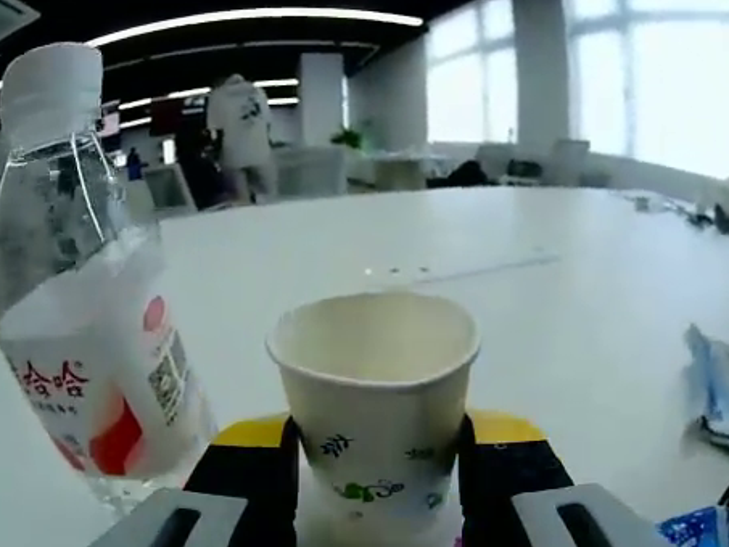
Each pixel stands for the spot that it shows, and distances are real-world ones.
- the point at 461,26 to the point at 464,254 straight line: 4.11 meters.
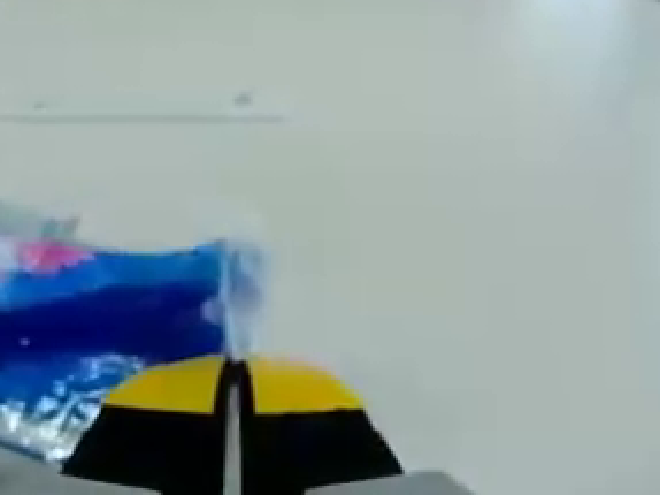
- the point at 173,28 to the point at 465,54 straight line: 0.36 meters.
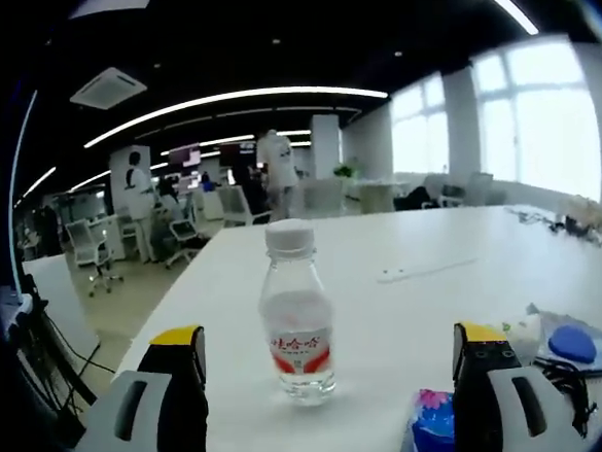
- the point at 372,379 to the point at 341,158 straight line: 6.19 meters.
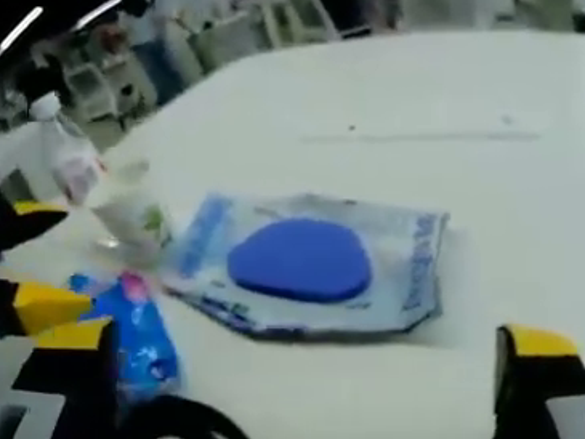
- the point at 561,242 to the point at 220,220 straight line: 0.29 meters.
